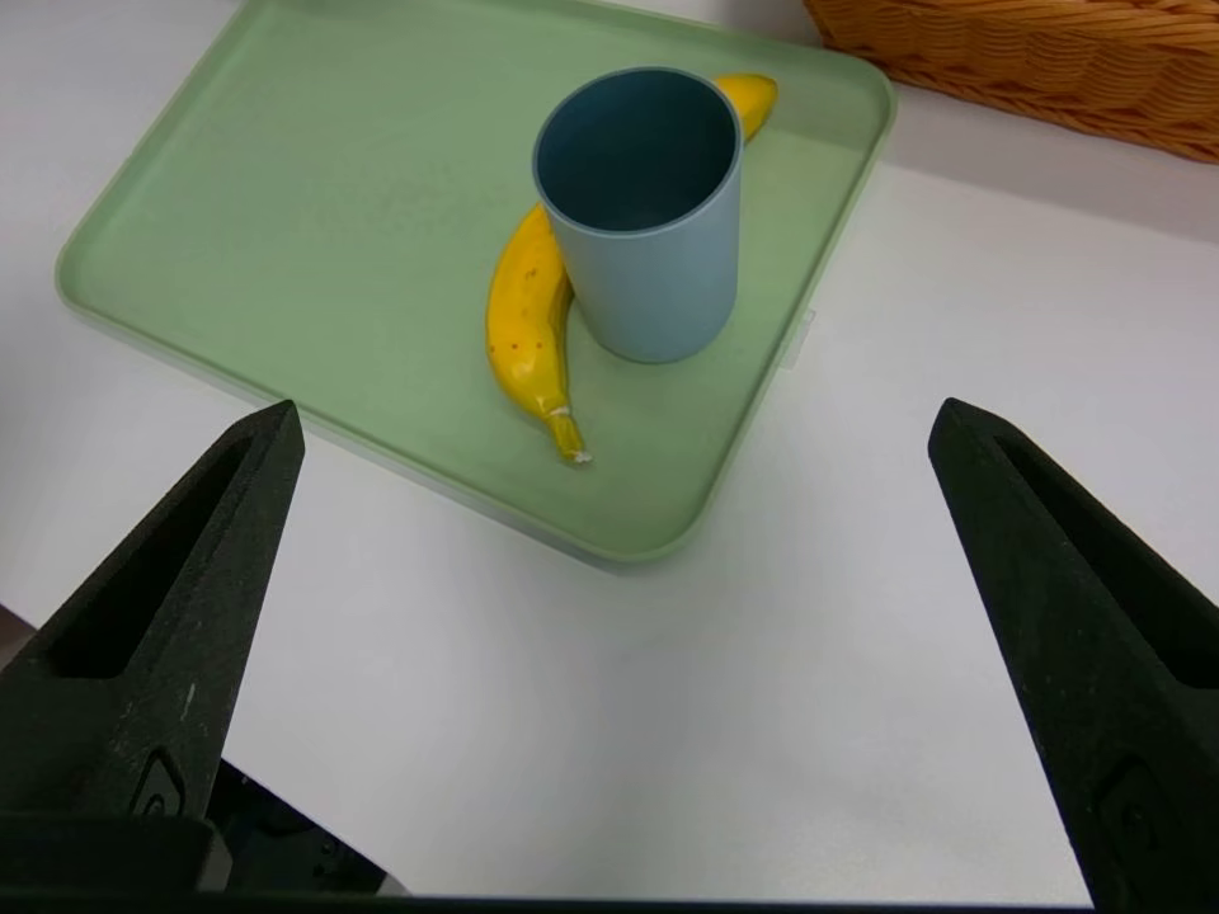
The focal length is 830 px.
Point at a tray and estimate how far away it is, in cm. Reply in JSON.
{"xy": [290, 236], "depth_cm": 43.3}
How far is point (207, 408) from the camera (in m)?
0.41
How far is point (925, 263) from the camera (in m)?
0.35
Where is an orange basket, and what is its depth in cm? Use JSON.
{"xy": [1192, 78], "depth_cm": 30.3}
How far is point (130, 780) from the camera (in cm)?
6.8
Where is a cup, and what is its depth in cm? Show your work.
Location: (640, 141)
Opposite edges: (638, 69), (638, 361)
Size in pixels = 361 - 69 = 292 px
Actual size ≈ 11.4 cm
Depth = focal length · actual size / size in pixels = 830 · 11.4 / 292 = 32.4 cm
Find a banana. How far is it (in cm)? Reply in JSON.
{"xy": [527, 309], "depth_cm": 34.8}
